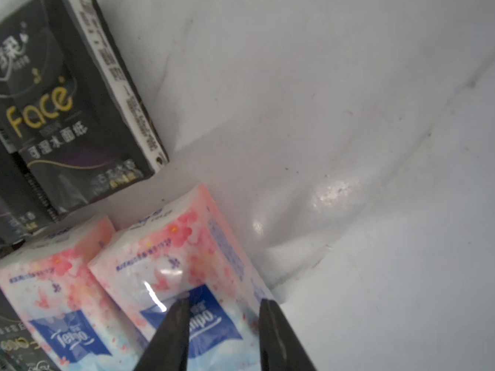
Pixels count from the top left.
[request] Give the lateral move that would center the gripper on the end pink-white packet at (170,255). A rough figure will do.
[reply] left: 2 centimetres
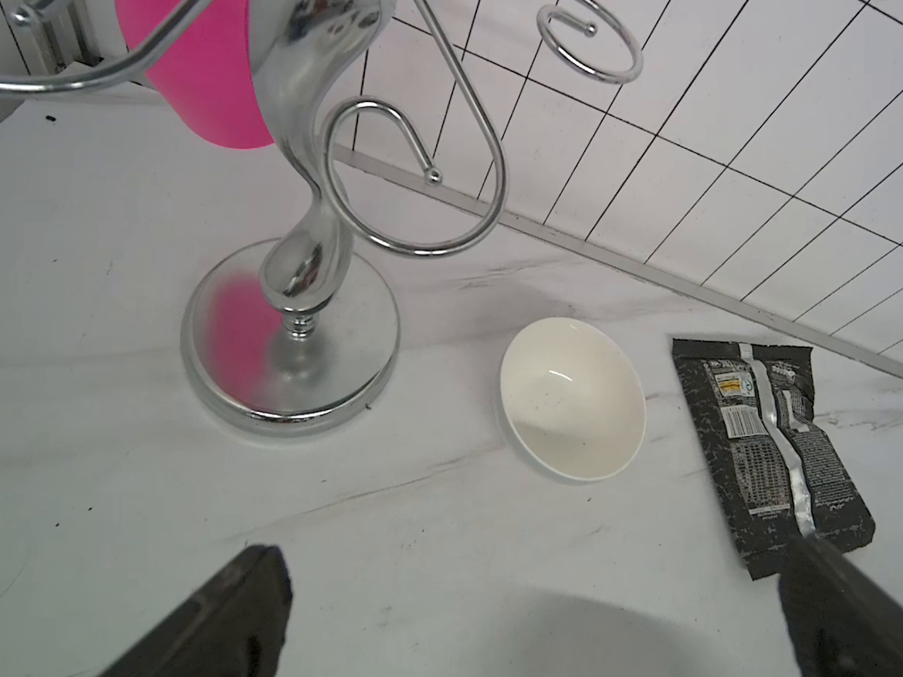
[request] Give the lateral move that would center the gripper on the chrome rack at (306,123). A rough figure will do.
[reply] left: 10 centimetres
